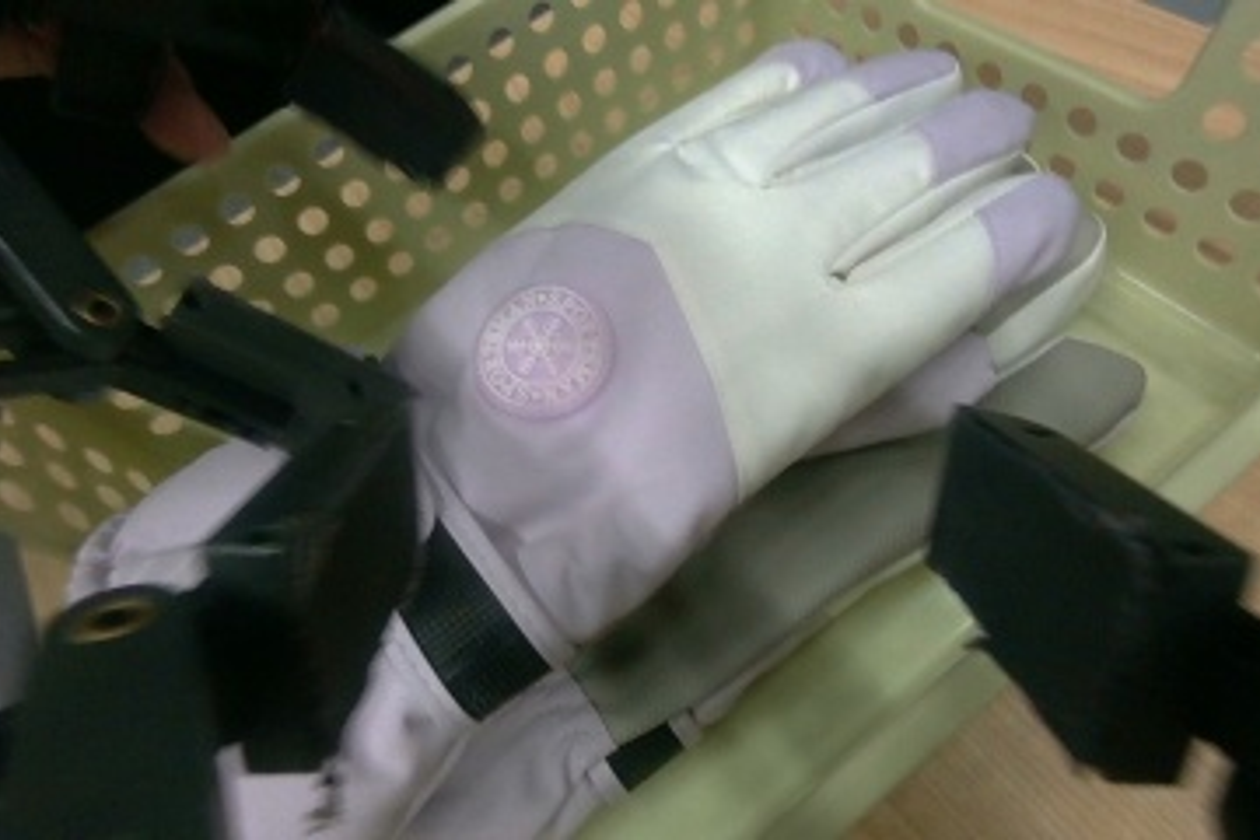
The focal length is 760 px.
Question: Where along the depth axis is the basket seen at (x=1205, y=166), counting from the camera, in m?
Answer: 0.18 m

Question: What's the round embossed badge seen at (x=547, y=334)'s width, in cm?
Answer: 3 cm

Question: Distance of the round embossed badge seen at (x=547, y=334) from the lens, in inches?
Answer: 6 in

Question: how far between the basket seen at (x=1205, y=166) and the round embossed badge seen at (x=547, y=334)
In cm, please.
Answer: 17 cm

